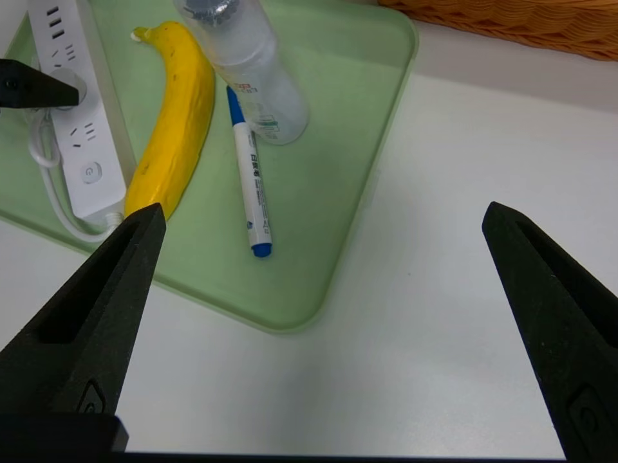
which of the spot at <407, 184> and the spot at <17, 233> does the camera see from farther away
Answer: spot at <17, 233>
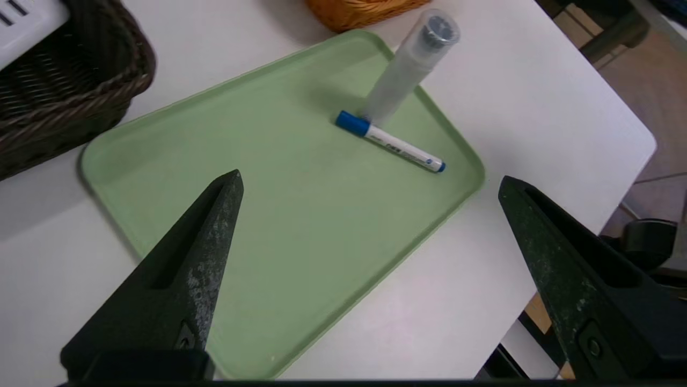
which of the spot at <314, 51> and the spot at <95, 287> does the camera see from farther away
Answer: spot at <314, 51>
